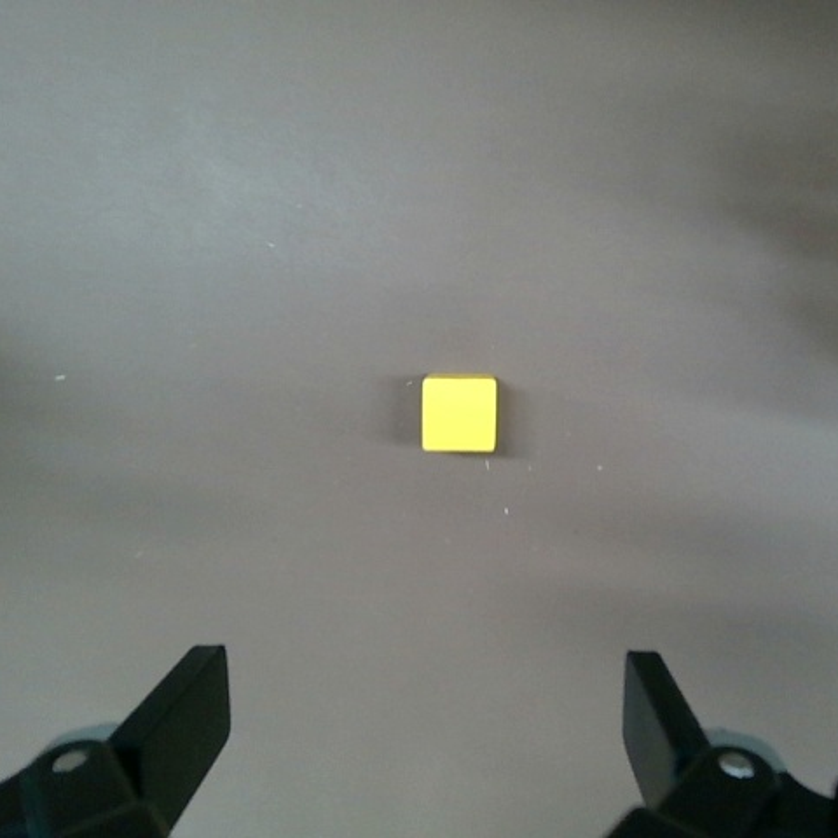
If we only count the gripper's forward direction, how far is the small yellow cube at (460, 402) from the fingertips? 30.2cm more.
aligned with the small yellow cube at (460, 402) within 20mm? no
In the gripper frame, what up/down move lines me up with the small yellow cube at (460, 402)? The gripper should go 3.8cm up.
